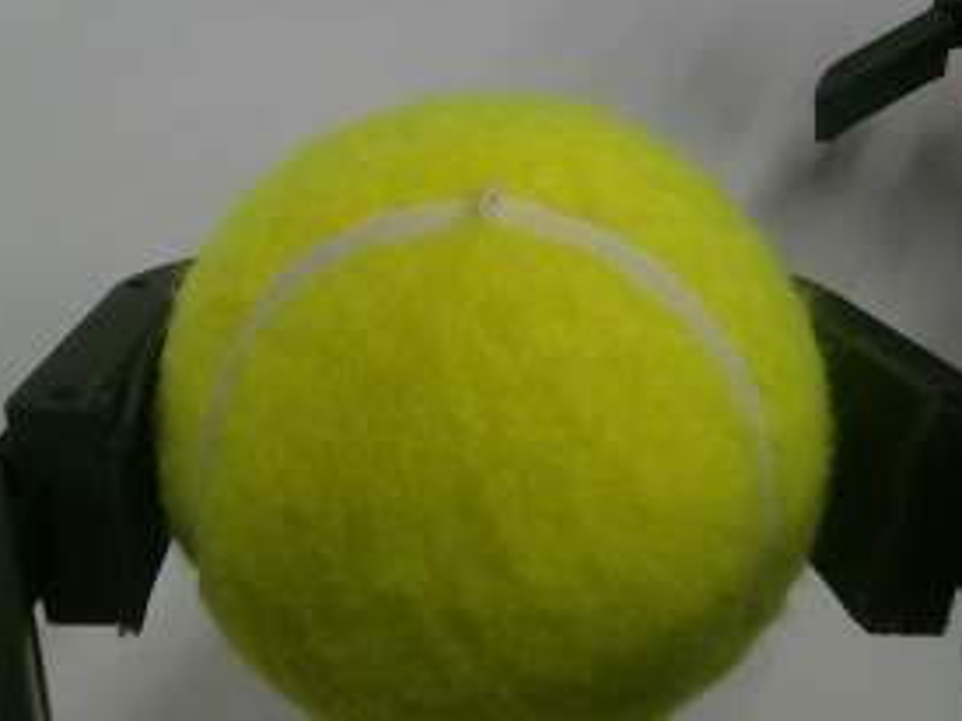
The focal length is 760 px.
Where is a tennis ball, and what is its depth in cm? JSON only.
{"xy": [498, 414], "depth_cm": 5.9}
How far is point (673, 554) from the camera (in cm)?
6.0
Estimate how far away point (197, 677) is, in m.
0.157
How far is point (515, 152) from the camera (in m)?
0.067
